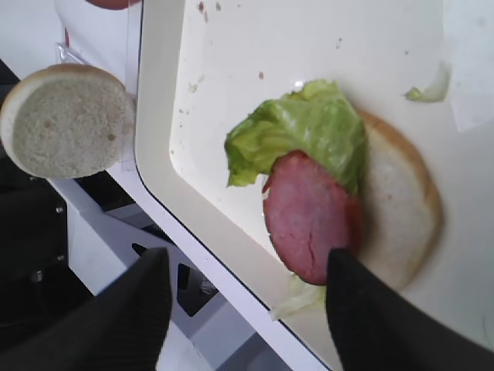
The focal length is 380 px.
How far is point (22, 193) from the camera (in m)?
0.400
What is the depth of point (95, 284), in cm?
45.6
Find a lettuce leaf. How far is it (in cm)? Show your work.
Location: (312, 120)
Endpoints: (232, 129), (366, 139)
Size in the image = sqrt((366 - 232)**2 + (139 - 129)**2) = 134 px
Physical size ~ 5.5 cm
Depth = focal length * physical size / size in the image = 380 * 5.5 / 134 = 15.6 cm
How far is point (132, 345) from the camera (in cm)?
8.8
